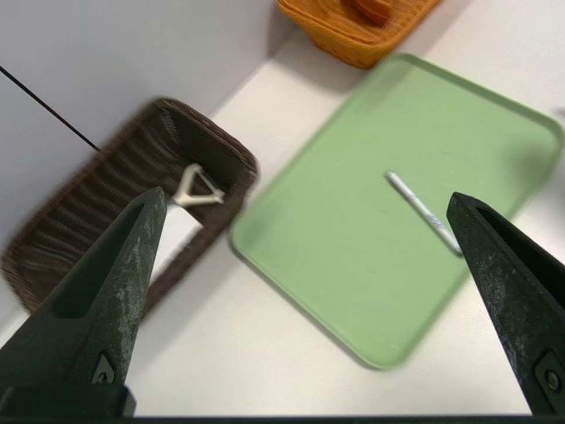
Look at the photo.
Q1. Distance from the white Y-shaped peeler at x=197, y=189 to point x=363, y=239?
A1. 23.6 centimetres

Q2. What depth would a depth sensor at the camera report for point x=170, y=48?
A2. 48.1 centimetres

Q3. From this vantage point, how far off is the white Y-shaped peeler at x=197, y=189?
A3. 53.2 centimetres

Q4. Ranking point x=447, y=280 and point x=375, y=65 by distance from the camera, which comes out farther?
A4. Point x=375, y=65

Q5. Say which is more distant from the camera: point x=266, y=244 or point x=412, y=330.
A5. Point x=266, y=244

